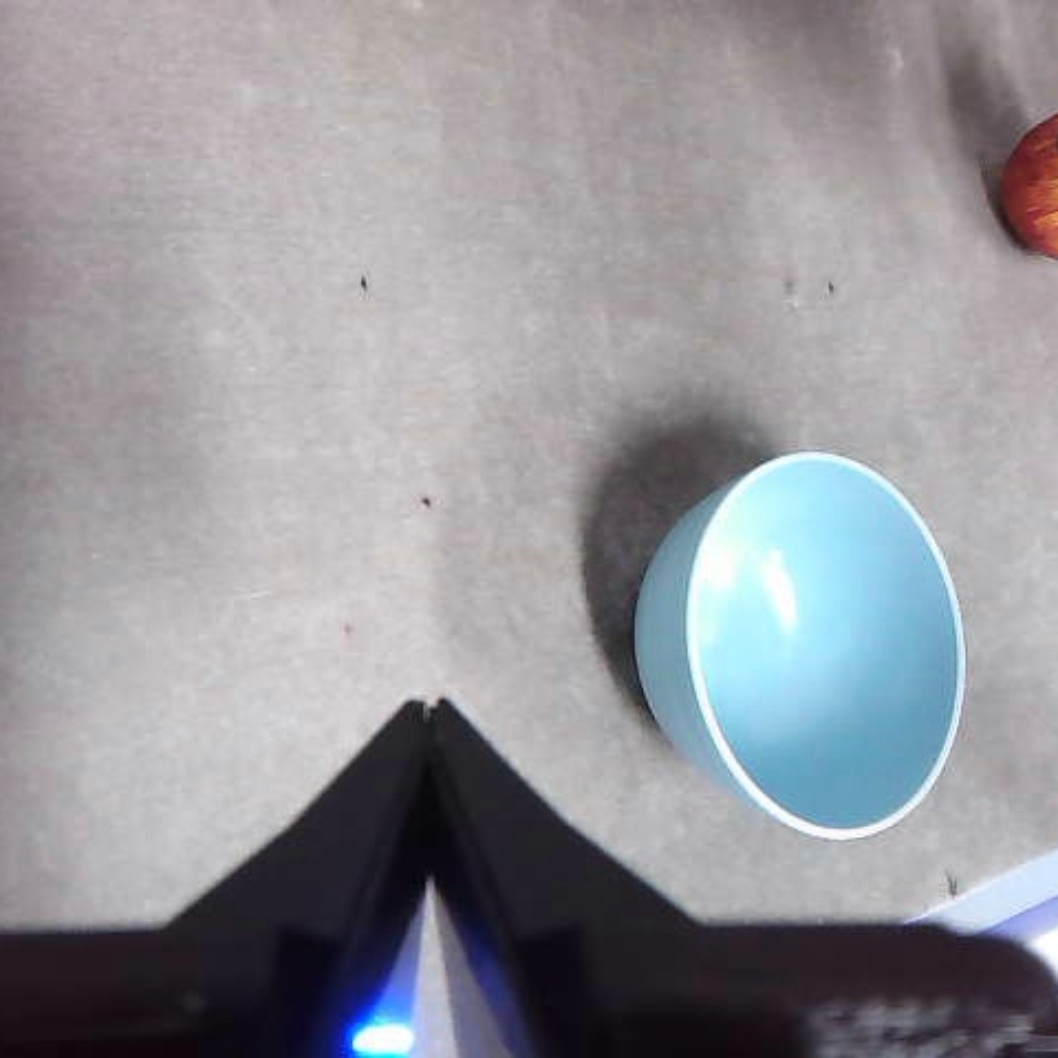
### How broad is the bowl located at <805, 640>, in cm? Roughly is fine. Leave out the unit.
12

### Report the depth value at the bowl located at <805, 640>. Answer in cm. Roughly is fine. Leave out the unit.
38

